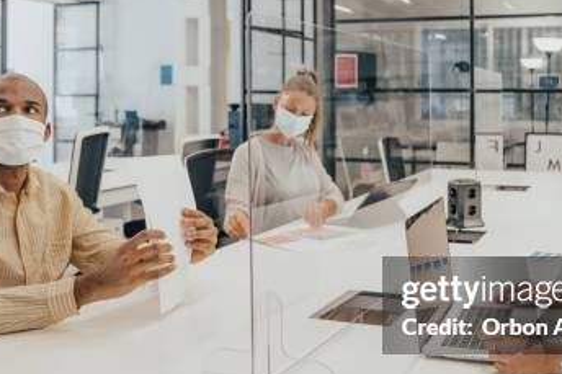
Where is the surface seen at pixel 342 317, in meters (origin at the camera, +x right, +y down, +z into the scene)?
(0.13, 0.29, 1.70)

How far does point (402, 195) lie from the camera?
2027 millimetres

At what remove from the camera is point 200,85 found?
8211mm

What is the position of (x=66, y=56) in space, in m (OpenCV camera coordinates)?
(-3.02, -1.84, 11.01)

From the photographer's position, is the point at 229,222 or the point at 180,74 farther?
the point at 180,74

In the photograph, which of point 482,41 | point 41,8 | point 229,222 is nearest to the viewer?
point 229,222

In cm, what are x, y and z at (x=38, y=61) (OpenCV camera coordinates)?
(-342, -177, 1106)

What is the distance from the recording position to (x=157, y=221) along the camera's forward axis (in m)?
1.62

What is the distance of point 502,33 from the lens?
23.8ft

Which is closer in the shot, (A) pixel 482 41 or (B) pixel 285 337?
(B) pixel 285 337

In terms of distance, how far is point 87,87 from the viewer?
428 inches

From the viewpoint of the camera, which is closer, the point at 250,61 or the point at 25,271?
the point at 250,61

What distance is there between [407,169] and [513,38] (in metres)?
5.58

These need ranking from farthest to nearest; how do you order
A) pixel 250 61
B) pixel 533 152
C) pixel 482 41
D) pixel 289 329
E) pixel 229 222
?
1. pixel 482 41
2. pixel 533 152
3. pixel 229 222
4. pixel 289 329
5. pixel 250 61

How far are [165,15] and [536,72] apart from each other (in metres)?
5.12

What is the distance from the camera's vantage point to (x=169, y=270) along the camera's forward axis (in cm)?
171

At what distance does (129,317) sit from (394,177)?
74 cm

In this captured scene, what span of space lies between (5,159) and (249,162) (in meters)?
0.79

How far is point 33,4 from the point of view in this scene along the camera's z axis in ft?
36.2

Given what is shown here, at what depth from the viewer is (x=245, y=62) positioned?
1299 mm

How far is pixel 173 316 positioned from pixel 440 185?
54.0 inches

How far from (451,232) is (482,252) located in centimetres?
34

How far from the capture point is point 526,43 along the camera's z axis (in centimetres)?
719
